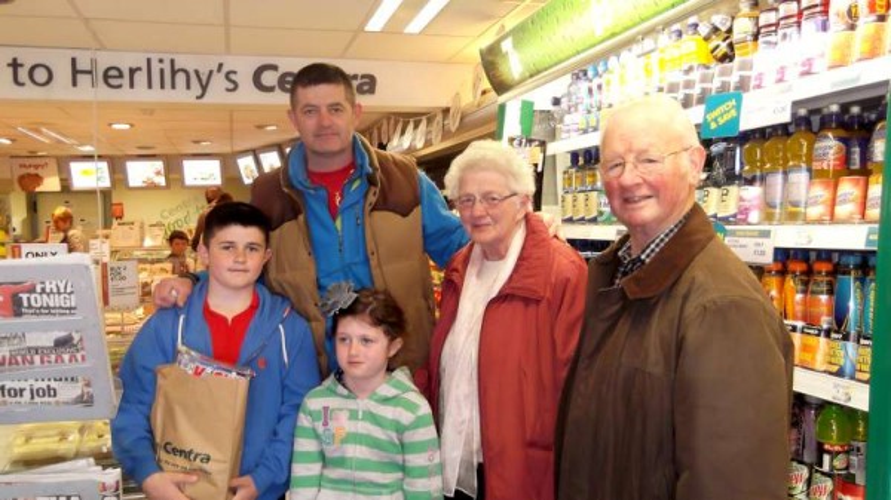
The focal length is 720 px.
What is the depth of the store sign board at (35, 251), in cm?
302.6
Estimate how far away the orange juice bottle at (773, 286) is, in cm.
237.9
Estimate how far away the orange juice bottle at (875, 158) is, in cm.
195.5
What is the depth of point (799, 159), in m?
2.242
